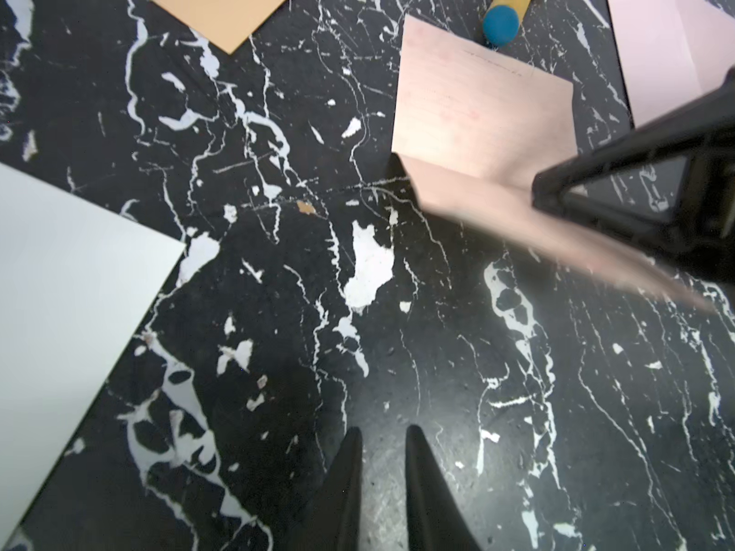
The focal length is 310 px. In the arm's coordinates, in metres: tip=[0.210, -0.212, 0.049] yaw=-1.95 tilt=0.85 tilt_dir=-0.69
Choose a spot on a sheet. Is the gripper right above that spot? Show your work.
Sheet: at (63, 270)
Spot straight below the gripper: (356, 426)
Offset right in the picture ≈ -0.112 m
Offset up in the picture ≈ 0.052 m
Picture right, in the arm's axes = (cos(yaw), sin(yaw)) = (cos(-1.95), sin(-1.95)) = (-0.370, -0.929)
Picture up, in the arm's axes = (-sin(yaw), cos(yaw)) = (0.929, -0.370)
Move = offset right × picture right + offset up × picture up = -0.112 × (-0.370, -0.929) + 0.052 × (0.929, -0.370) = (0.090, 0.085) m
New position = tip + move = (0.210, -0.212) + (0.090, 0.085) = (0.300, -0.127) m
Distance to move = √(0.090² + 0.085²) = 0.124 m
Lined up (within 0.02 m)? 0.124 ≥ 0.02, so no
